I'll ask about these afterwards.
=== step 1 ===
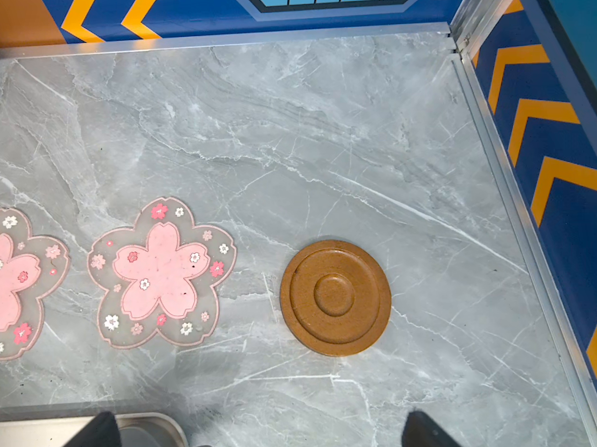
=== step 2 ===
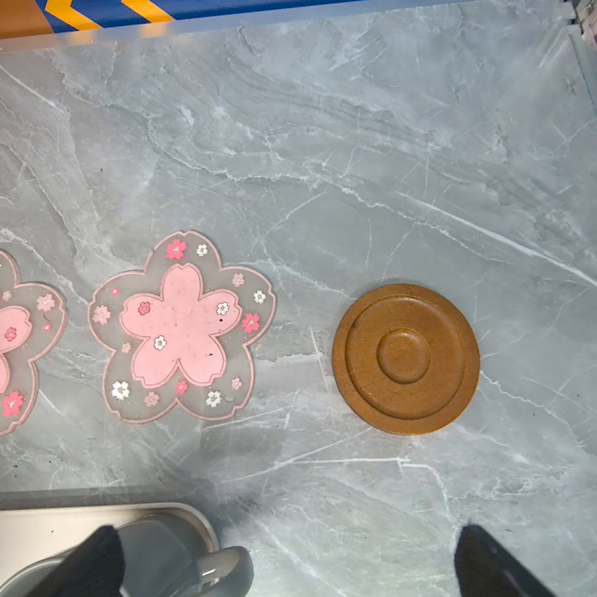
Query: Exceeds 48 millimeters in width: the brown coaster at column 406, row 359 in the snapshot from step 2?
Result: yes
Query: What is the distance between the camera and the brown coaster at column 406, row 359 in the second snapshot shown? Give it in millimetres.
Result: 291 millimeters
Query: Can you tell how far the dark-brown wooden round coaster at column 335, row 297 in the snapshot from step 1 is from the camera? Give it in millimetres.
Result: 325 millimeters
